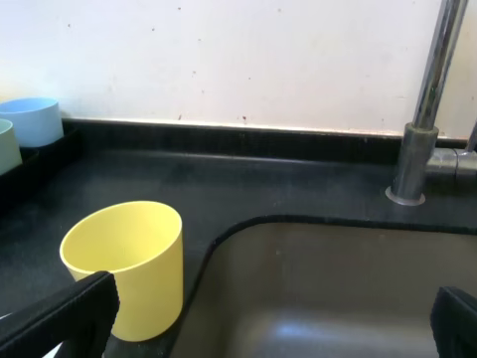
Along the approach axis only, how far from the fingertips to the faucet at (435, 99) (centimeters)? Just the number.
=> 29.2
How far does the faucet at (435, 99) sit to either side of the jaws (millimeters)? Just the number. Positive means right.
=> +172
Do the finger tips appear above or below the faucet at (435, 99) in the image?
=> below
